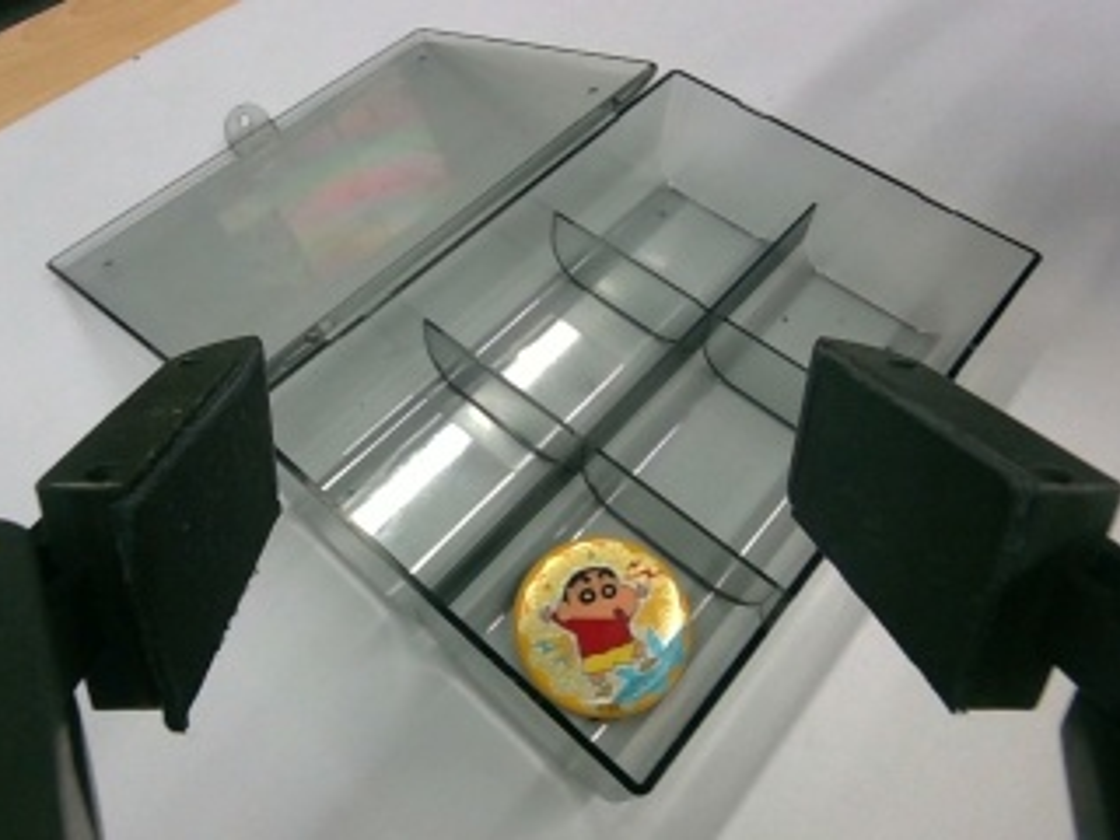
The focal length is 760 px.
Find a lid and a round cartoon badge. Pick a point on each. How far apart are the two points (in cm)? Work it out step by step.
Lid: at (271, 246), depth: about 27.1 cm
Round cartoon badge: at (600, 614), depth: about 18.9 cm
Gap across the image: about 15.2 cm
Depth gap = 27.1 - 18.9 = 8.2 cm
Distance = sqrt(gap across the image^2 + depth gap^2) = sqrt(15.2^2 + 8.2^2) = 17.3 cm
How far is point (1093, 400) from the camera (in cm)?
23.3
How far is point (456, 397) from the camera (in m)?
0.235
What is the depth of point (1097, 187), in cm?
28.1
